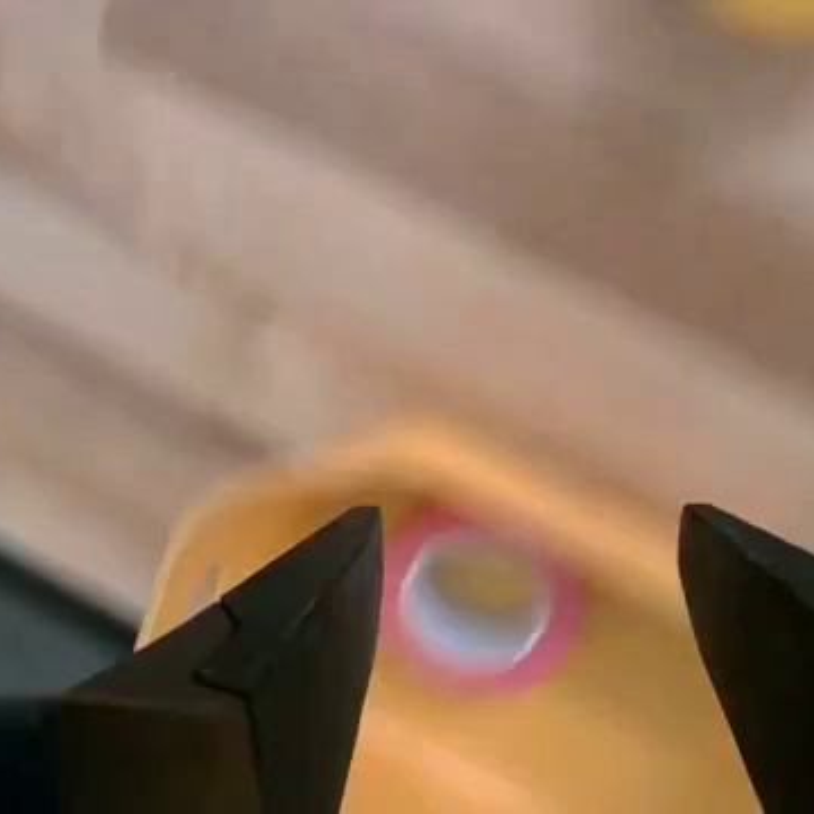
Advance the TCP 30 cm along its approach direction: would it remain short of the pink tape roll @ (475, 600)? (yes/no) No.
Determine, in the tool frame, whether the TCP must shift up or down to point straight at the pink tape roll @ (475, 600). Down.
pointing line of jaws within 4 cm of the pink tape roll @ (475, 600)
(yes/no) No.
